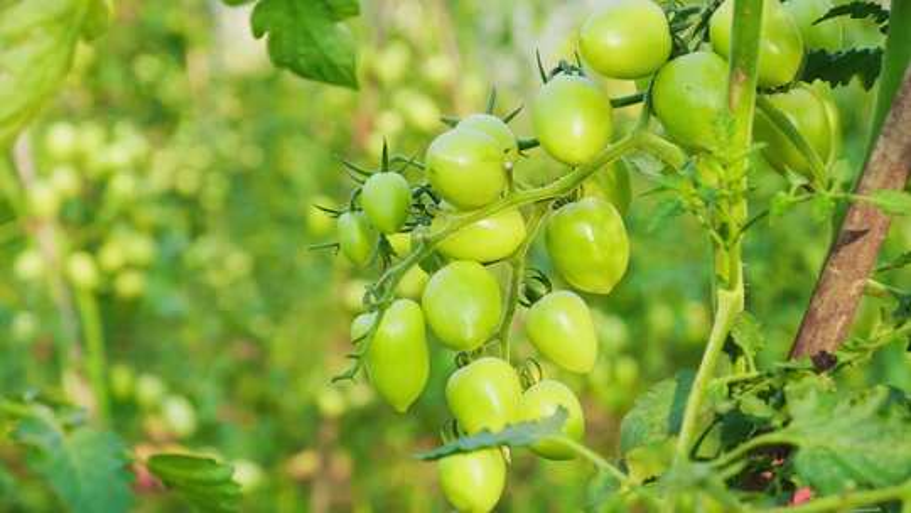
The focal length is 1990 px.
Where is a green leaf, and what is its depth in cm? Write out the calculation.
Pixel: (501, 437)
Edges: (415, 456), (566, 419)
Size in the image = sqrt((566 - 415)**2 + (456 - 419)**2) = 155 px
True size ~ 4.9 cm
Depth = focal length * true size / size in the image = 1990 * 4.9 / 155 = 62.9 cm
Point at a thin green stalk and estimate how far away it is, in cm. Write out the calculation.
Pixel: (95, 351)
Edges: (85, 289), (105, 422)
Size in the image = sqrt((105 - 85)**2 + (422 - 289)**2) = 134 px
True size ~ 13.1 cm
Depth = focal length * true size / size in the image = 1990 * 13.1 / 134 = 194.5 cm
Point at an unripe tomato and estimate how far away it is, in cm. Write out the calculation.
Pixel: (398, 355)
Edges: (397, 410), (402, 299)
Size in the image = sqrt((402 - 397)**2 + (410 - 299)**2) = 111 px
True size ~ 4.1 cm
Depth = focal length * true size / size in the image = 1990 * 4.1 / 111 = 73.5 cm
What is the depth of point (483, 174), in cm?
69.7
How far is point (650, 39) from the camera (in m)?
0.698
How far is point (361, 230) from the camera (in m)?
0.748
